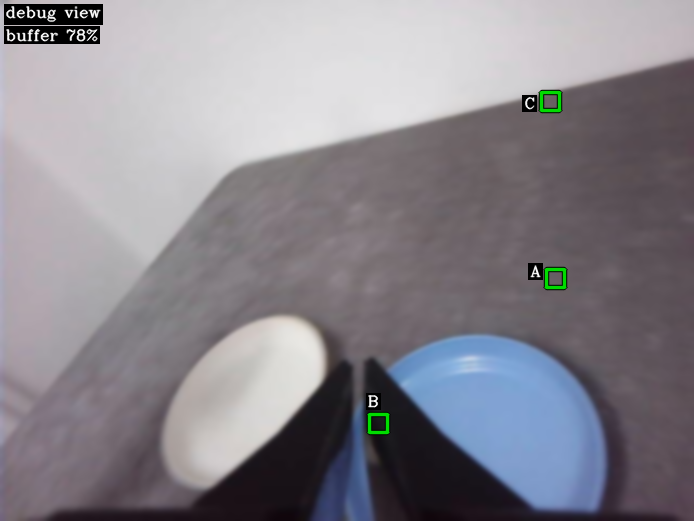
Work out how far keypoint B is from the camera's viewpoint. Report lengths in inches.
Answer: 3.6 inches
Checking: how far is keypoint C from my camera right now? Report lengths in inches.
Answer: 26.6 inches
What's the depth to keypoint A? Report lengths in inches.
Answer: 18.3 inches
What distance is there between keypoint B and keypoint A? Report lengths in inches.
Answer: 16.4 inches
